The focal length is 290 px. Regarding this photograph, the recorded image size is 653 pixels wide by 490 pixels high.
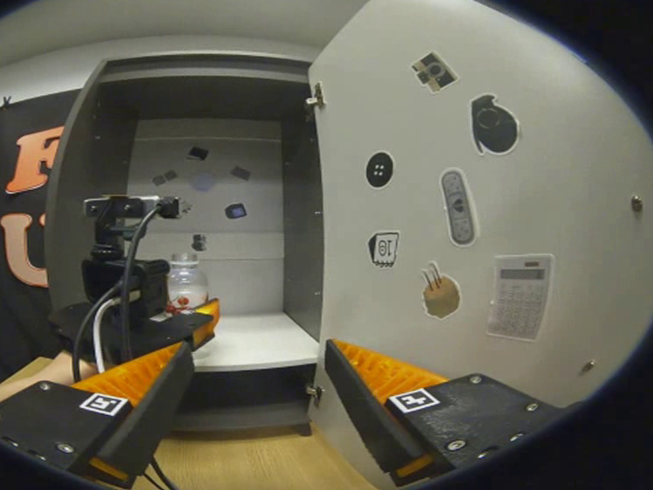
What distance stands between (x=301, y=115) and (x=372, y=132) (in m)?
0.296

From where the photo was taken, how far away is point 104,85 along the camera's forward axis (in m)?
0.281

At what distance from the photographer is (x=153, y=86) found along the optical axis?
35.6 cm

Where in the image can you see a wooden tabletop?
[254,463]

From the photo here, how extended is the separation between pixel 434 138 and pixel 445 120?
1.8cm

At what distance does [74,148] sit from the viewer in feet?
0.791

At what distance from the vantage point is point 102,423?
45 millimetres

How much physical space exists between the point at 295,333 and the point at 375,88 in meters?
0.482

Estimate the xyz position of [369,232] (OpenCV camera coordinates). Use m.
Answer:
(0.044, -0.014, 0.280)

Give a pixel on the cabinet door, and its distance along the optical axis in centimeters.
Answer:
(480,206), 15.3 centimeters

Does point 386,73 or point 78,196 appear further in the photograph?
point 78,196

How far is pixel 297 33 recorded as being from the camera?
1454 mm

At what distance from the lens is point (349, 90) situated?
0.283 meters

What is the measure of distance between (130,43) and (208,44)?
51.8cm

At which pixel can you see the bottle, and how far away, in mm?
(186, 277), 347 mm

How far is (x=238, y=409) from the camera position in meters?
0.482

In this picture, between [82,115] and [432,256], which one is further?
[82,115]

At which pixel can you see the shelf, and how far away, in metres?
[263, 341], 0.473 metres

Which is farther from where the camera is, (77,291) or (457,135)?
(77,291)

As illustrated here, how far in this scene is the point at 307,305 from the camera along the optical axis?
1.660ft

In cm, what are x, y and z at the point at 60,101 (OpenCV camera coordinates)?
(-91.3, -61.6, 52.2)
